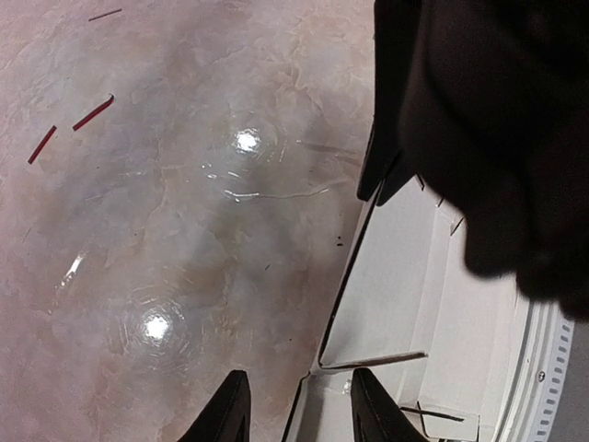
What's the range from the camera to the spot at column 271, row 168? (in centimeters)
Depth: 22.5 cm.
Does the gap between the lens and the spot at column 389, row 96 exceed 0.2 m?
Nope
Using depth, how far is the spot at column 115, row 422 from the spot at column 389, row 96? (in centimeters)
The distance is about 22.4 cm.
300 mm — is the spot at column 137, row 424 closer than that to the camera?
Yep
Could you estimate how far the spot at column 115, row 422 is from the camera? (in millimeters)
Estimated at 155 mm.
